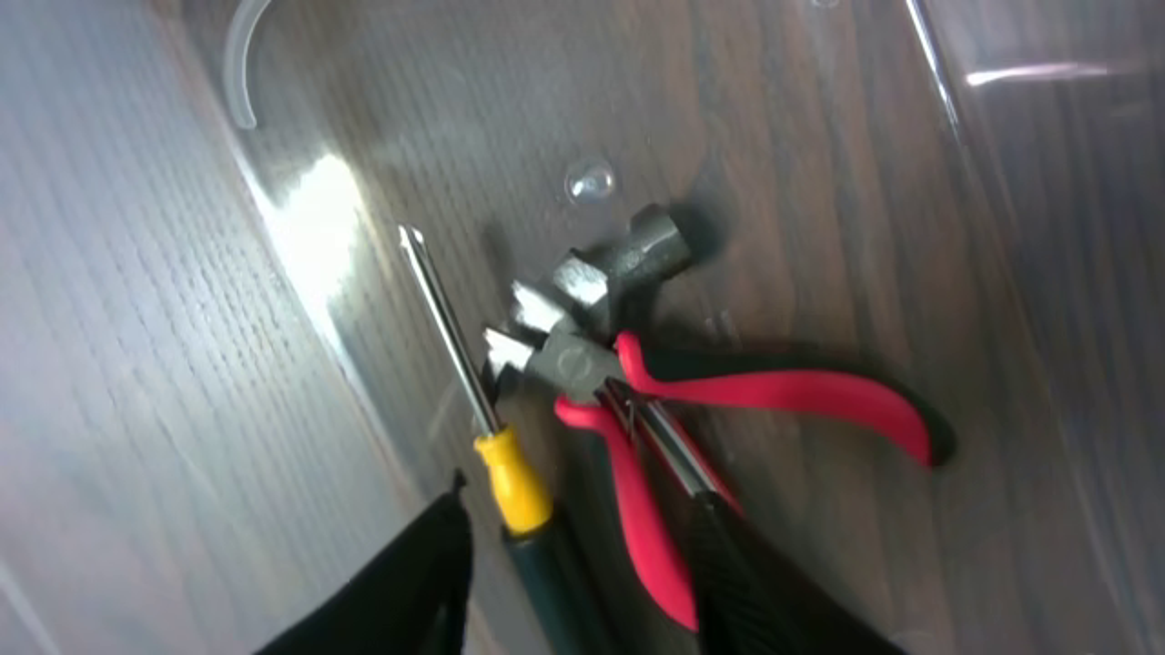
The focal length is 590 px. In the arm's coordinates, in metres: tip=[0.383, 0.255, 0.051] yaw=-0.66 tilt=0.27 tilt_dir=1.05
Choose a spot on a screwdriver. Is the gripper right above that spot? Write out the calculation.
Screwdriver: pixel (539, 539)
Where the gripper would land: (585, 437)
Offset right in the image ≈ -0.011 m
Offset up in the image ≈ -0.026 m
Image right, in the arm's axes = (cos(yaw), sin(yaw)) = (cos(-0.66), sin(-0.66)) = (0.790, -0.613)
Image up, in the arm's axes = (-sin(yaw), cos(yaw)) = (0.613, 0.790)
Move = offset right * image right + offset up * image up = -0.011 * (0.790, -0.613) + (-0.026) * (0.613, 0.790) = (-0.025, -0.014) m
Target = tip + move = (0.383, 0.255) + (-0.025, -0.014) = (0.358, 0.241) m
Distance to move = sqrt((-0.025)^2 + (-0.014)^2) = 0.029 m
Lined up (within 0.02 m)? 0.029 >= 0.02, so no
